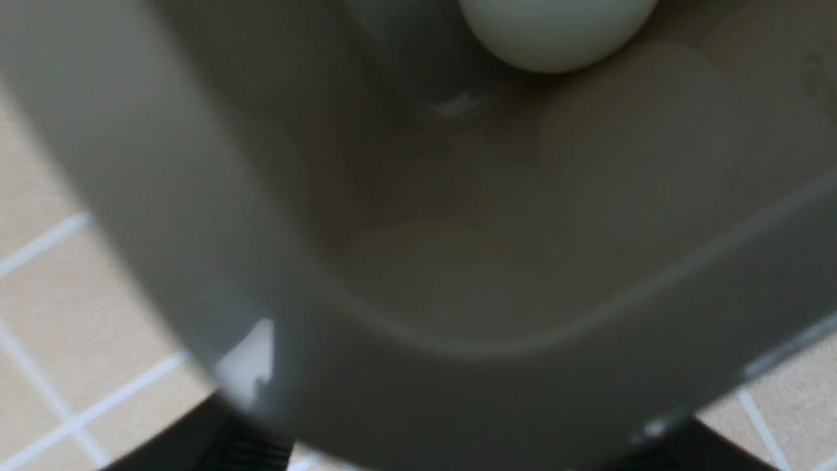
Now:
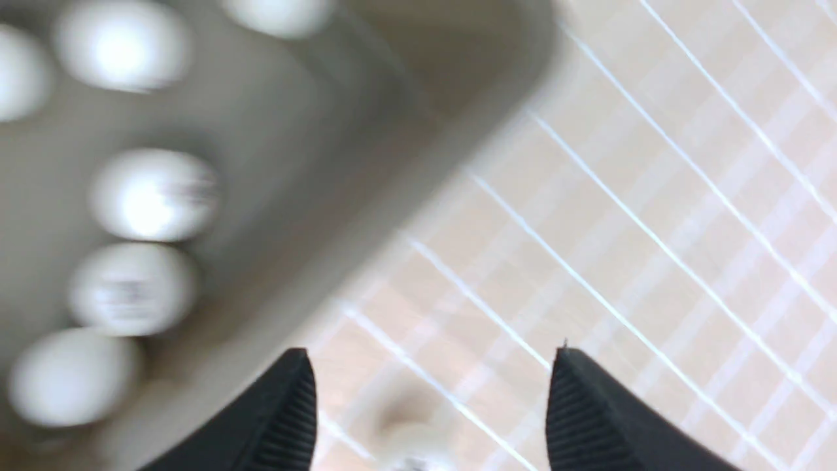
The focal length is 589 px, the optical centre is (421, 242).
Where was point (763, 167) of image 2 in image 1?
out of view
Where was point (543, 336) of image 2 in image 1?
out of view
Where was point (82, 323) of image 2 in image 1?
out of view
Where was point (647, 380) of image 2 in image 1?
out of view
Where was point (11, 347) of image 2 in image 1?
out of view
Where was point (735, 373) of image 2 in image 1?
out of view
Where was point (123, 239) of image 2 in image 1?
out of view
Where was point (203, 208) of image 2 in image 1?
out of view
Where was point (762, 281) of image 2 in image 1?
out of view
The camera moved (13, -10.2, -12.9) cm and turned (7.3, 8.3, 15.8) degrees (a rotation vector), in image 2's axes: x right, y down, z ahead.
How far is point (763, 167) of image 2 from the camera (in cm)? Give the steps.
Match in image 1: out of view, so can't triangulate
Depth by eye ≈ 36.6 cm
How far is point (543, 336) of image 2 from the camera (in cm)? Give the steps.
Match in image 1: out of view, so can't triangulate
Depth by eye ≈ 32.5 cm
